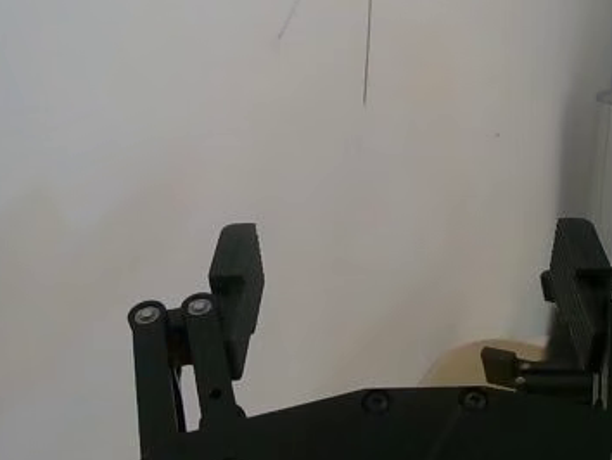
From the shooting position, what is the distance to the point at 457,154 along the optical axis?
0.553 m

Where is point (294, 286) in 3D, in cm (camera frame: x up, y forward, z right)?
(-3.1, 38.3, -0.5)

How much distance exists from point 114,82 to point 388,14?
21.8cm

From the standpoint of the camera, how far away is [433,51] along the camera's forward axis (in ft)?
1.573

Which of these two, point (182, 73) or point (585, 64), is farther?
point (585, 64)

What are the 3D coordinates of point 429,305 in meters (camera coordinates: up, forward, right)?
(-0.062, 0.566, 0.104)

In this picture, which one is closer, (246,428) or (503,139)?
(246,428)

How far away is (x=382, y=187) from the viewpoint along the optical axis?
45.6 centimetres

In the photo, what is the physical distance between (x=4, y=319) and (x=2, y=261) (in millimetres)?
18

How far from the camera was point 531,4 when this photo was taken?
0.660 m

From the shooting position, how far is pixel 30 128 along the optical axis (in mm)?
228

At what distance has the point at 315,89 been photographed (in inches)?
14.37

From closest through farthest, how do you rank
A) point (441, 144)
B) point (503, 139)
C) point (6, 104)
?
point (6, 104)
point (441, 144)
point (503, 139)

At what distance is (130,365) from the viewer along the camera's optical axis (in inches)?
11.01

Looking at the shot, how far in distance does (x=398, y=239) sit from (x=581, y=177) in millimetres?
597

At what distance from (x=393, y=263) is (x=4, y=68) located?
326mm

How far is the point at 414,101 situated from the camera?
1.540ft

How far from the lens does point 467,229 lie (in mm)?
604

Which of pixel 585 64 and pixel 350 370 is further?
pixel 585 64

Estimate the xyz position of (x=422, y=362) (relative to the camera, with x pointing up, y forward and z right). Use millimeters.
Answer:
(-109, 564, 98)

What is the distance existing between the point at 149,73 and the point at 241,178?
75mm

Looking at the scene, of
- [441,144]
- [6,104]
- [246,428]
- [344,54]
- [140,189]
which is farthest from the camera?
[441,144]

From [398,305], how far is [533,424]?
0.390 metres
